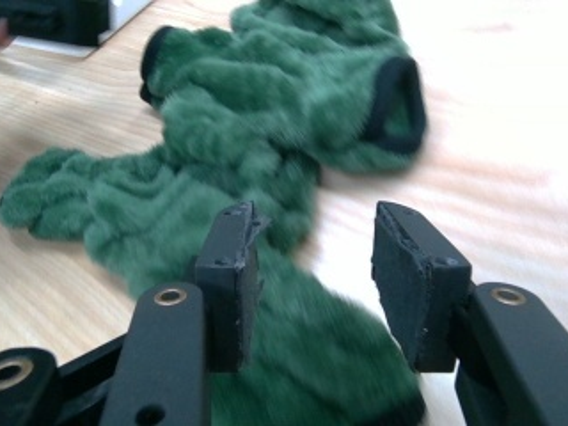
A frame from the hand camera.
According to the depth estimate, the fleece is 18.1 centimeters from the camera.
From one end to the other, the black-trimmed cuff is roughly 4.3 centimeters.
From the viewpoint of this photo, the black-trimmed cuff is 17.5 centimeters away.
